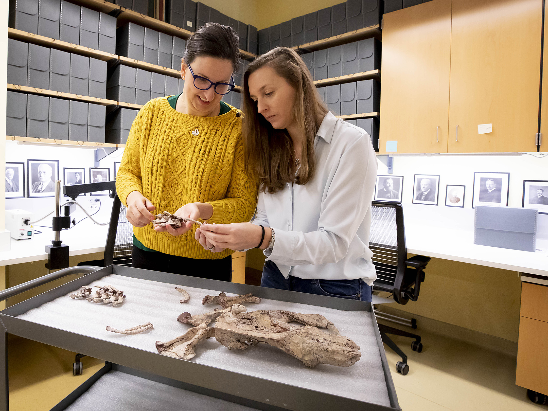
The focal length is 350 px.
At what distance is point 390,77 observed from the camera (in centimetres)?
298

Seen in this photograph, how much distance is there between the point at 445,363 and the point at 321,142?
2231 mm

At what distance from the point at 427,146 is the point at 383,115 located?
0.47 meters

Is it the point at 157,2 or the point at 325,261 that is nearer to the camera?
the point at 325,261

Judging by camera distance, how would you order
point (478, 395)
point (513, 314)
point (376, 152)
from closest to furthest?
point (478, 395), point (513, 314), point (376, 152)

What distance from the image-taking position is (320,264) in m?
1.06

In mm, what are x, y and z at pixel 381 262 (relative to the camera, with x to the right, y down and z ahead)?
(761, 404, 2496)

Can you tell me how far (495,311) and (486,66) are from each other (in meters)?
1.85

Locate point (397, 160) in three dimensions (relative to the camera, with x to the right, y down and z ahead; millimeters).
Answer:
(1163, -425, 3324)

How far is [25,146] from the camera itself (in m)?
2.55

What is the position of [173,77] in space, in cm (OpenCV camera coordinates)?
(-88, -113, 306)

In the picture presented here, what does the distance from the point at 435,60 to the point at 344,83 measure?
0.76 meters

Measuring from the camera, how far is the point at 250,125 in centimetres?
123

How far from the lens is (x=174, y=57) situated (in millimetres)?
2954

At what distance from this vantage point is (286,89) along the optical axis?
1.10 metres

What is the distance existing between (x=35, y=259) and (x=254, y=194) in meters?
1.41

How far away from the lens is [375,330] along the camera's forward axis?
0.77m

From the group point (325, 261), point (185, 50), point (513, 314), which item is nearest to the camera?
point (325, 261)

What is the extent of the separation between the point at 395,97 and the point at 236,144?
2133mm

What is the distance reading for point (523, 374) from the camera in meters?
2.09

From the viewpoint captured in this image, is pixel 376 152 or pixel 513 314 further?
pixel 376 152

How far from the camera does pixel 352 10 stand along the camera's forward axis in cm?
310
